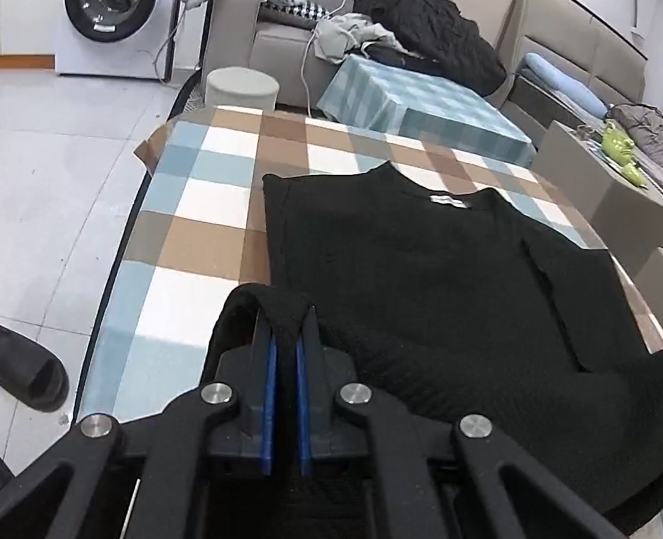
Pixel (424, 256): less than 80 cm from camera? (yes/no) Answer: yes
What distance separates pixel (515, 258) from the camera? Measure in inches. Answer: approx. 18.9 in
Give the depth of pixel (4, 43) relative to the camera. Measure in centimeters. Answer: approx. 143.4 cm
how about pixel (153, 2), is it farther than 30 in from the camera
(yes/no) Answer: yes
